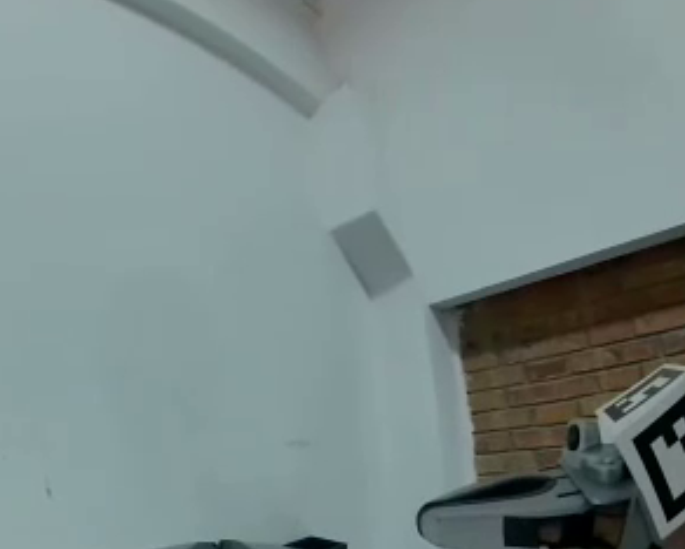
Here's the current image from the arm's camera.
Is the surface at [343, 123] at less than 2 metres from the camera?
Yes.
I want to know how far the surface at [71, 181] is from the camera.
0.48 metres.
